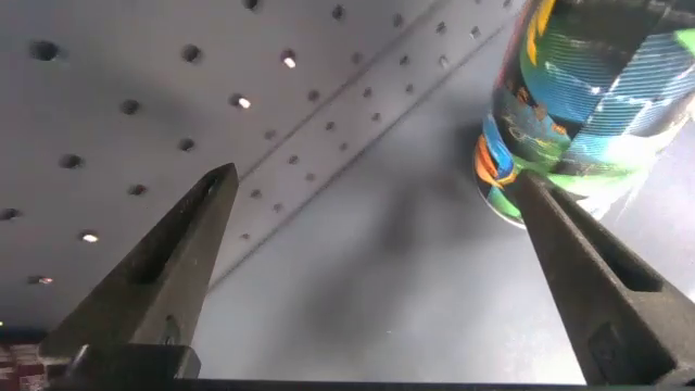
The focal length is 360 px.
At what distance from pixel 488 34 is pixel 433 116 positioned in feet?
0.187

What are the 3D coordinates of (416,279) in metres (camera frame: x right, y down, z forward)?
(0.036, 0.040, 0.178)

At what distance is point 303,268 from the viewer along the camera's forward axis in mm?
190

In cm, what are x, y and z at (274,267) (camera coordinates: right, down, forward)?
(-3.9, 3.6, 19.2)

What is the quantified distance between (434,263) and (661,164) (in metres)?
0.119

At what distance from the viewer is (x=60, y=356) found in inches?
2.46

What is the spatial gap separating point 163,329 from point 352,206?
127 millimetres

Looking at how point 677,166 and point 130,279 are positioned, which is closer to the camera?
point 130,279

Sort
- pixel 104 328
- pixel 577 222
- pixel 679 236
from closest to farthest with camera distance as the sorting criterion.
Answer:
pixel 104 328
pixel 577 222
pixel 679 236

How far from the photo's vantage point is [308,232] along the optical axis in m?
0.195

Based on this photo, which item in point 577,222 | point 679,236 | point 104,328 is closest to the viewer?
point 104,328

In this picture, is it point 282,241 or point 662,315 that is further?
point 282,241

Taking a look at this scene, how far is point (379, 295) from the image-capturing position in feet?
0.588

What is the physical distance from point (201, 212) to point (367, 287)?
0.347ft

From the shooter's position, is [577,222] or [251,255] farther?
[251,255]

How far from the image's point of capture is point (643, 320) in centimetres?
7.0

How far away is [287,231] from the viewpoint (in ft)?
0.646

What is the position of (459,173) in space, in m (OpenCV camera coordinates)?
(0.061, -0.015, 0.190)

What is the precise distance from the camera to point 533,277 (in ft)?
0.550

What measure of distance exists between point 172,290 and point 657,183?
20.9cm

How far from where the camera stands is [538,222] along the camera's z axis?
0.108 metres

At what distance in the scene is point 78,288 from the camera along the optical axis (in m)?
0.143

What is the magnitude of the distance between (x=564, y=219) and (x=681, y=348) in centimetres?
3.7
